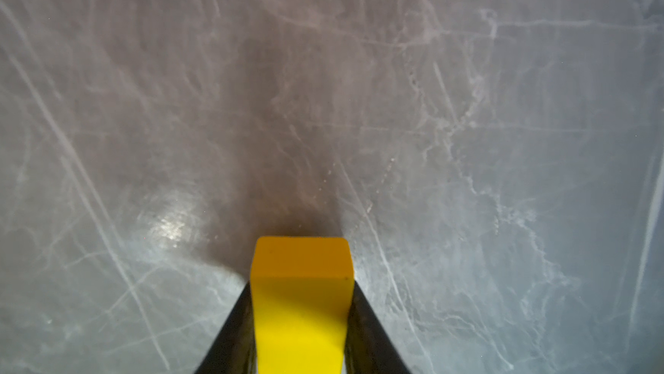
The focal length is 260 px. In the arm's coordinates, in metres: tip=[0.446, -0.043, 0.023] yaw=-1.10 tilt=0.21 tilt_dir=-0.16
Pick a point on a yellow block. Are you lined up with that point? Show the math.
Yellow block: at (300, 305)
Going straight down, the gripper lands at: (302, 293)
Error right in the picture ≈ -0.003 m
Error up in the picture ≈ 0.008 m (measured in the arm's xy plane; from this camera angle, the point appears below the landing spot)
Picture right, in the arm's axes = (cos(yaw), sin(yaw)) = (cos(-1.10), sin(-1.10)) = (0.454, -0.891)
Picture up, in the arm's axes = (-sin(yaw), cos(yaw)) = (0.891, 0.454)
Move = error right * picture right + error up * picture up = -0.003 * (0.454, -0.891) + 0.008 * (0.891, 0.454) = (0.006, 0.006) m
Target = tip + move = (0.446, -0.043) + (0.006, 0.006) = (0.452, -0.037) m
Distance to move = sqrt(0.006^2 + 0.006^2) = 0.008 m
Lined up (within 0.02 m)? 0.008 < 0.02, so yes
